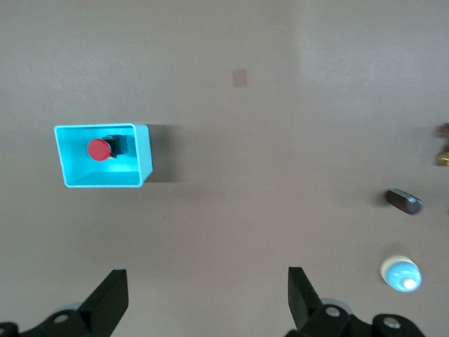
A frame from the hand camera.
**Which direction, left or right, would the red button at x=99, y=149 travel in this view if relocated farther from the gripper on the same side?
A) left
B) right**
A

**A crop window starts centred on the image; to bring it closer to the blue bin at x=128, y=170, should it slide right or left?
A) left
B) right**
A

